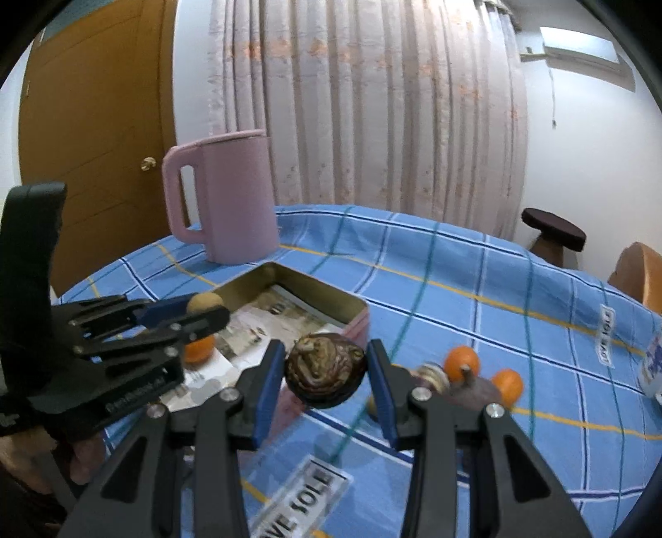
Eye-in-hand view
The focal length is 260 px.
Q: What's the distance from my viewpoint to the spot at (281, 292) (mm)?
A: 313
Q: I'd like the distance from the camera to the spot at (519, 195). [mm]
A: 1732
Q: In this image, which is closer: the spot at (177, 265) or the spot at (344, 170)?
A: spot at (177, 265)
Q: How far off is the spot at (227, 214) from whoever took this picture (mm)?
A: 368
